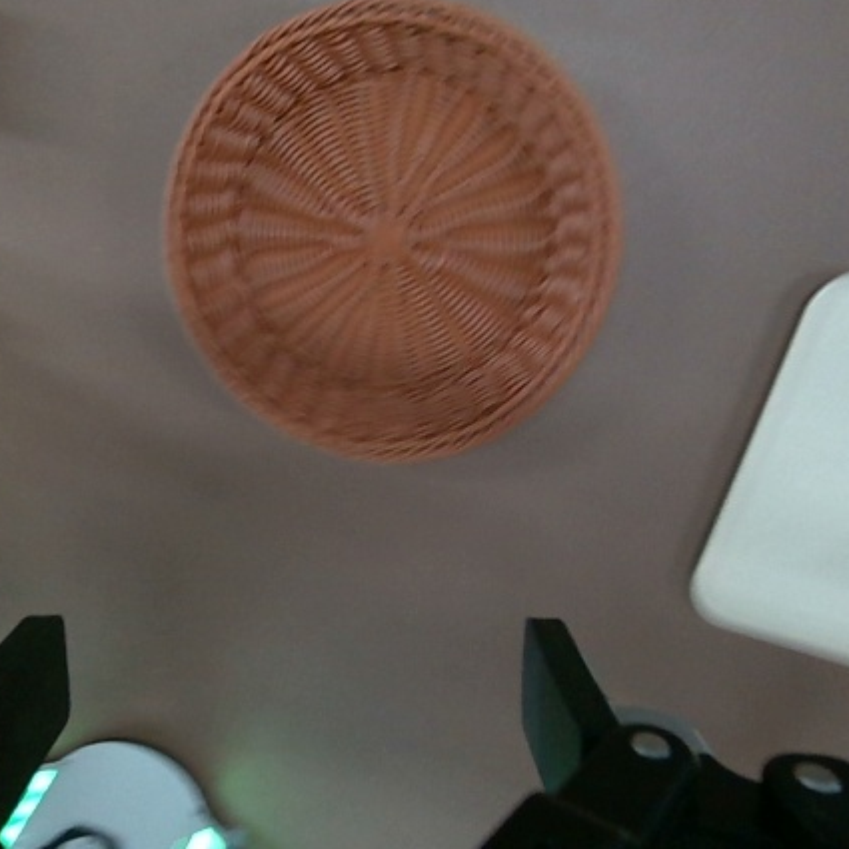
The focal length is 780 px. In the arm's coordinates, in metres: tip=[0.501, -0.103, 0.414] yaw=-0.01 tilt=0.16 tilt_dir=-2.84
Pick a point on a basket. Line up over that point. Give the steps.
Basket: at (392, 224)
Spot straight below the gripper: (426, 333)
Error right in the picture ≈ -0.024 m
Error up in the picture ≈ 0.075 m
Picture right, in the arm's axes = (cos(yaw), sin(yaw)) = (cos(-0.01), sin(-0.01)) = (1.000, -0.010)
Picture up, in the arm's axes = (-sin(yaw), cos(yaw)) = (0.010, 1.000)
Move = error right × picture right + error up × picture up = -0.024 × (1.000, -0.010) + 0.075 × (0.010, 1.000) = (-0.023, 0.075) m
Goal = tip + move = (0.501, -0.103) + (-0.023, 0.075) = (0.478, -0.028) m
Length of the move = √((-0.023)² + 0.075²) = 0.078 m
Lined up to begin with (within 0.02 m)? 0.078 ≥ 0.02, so no
